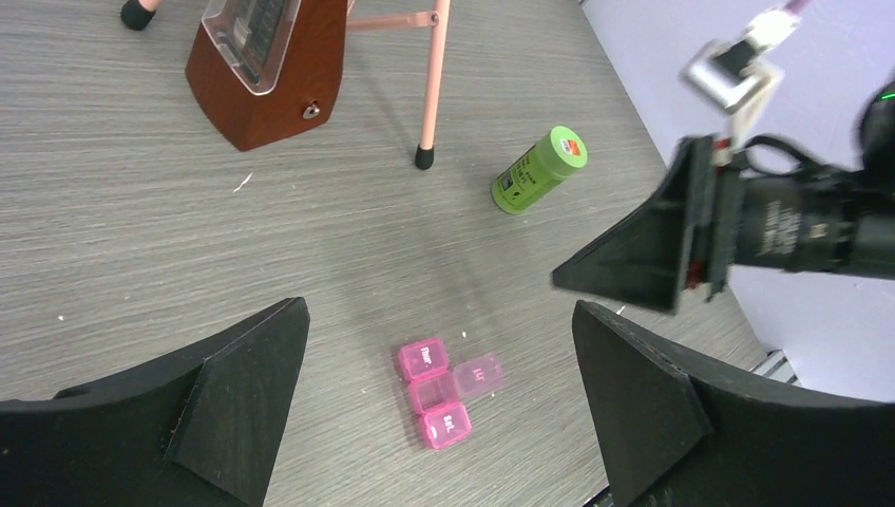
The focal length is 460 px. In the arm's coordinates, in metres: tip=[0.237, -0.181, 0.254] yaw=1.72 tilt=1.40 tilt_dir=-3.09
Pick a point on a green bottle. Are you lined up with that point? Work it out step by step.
Green bottle: at (551, 161)
Going straight down, the gripper lands at: (282, 419)
Offset right in the picture ≈ 0.201 m
Offset up in the picture ≈ 0.246 m
Picture right, in the arm's axes = (cos(yaw), sin(yaw)) = (cos(1.72), sin(1.72)) = (-0.149, 0.989)
Picture up, in the arm's axes = (-sin(yaw), cos(yaw)) = (-0.989, -0.149)
Move = offset right * picture right + offset up * picture up = 0.201 * (-0.149, 0.989) + 0.246 * (-0.989, -0.149) = (-0.273, 0.162) m
Target = tip + move = (0.237, -0.181) + (-0.273, 0.162) = (-0.036, -0.019) m
Distance to move = sqrt((-0.273)^2 + 0.162^2) = 0.317 m
Lined up (within 0.02 m)? 0.317 >= 0.02, so no
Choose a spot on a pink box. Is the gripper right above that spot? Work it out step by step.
Pink box: at (445, 427)
Going straight down, the gripper lands at: (282, 419)
Offset right in the picture ≈ 0.125 m
Offset up in the picture ≈ 0.000 m
Picture right, in the arm's axes = (cos(yaw), sin(yaw)) = (cos(1.72), sin(1.72)) = (-0.149, 0.989)
Picture up, in the arm's axes = (-sin(yaw), cos(yaw)) = (-0.989, -0.149)
Move = offset right * picture right + offset up * picture up = 0.125 * (-0.149, 0.989) + 0.000 * (-0.989, -0.149) = (-0.019, 0.124) m
Target = tip + move = (0.237, -0.181) + (-0.019, 0.124) = (0.218, -0.057) m
Distance to move = sqrt((-0.019)^2 + 0.124^2) = 0.125 m
Lined up (within 0.02 m)? 0.125 >= 0.02, so no
